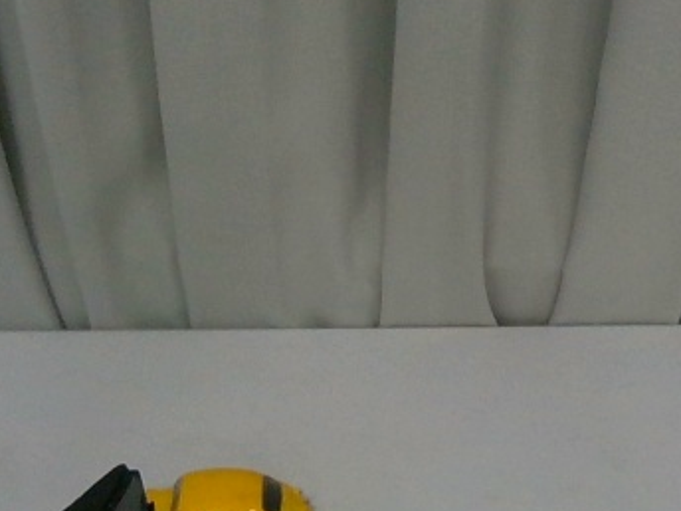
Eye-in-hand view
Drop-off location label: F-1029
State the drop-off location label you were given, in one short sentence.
The drop-off location label is F-1029.
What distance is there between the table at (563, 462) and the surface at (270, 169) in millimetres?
261
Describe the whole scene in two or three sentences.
A plain, pale flat surface fills the lower part of the view, with a grey curtain hanging in folds behind it. At the bottom edge, a rounded yellow object with dark bands is partly visible next to a dark, angular piece.
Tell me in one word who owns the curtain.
Unknown
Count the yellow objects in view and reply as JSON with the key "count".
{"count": 1}
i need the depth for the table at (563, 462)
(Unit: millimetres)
471
